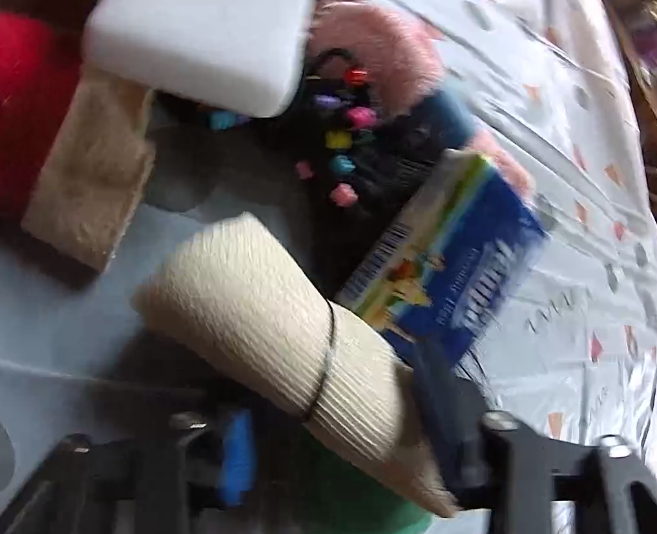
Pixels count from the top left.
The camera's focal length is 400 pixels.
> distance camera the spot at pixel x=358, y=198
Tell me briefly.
Approximately 138 millimetres.
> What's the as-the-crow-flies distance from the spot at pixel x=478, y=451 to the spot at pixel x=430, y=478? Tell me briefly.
approx 23 millimetres
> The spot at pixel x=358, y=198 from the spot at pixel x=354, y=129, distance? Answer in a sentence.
My estimate is 25 millimetres.
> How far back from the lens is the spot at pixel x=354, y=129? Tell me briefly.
About 127 millimetres from the camera.
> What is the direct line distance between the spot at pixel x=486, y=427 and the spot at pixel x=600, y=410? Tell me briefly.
Close to 294 millimetres.
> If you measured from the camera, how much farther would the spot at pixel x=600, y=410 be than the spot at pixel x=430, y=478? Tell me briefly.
by 181 millimetres
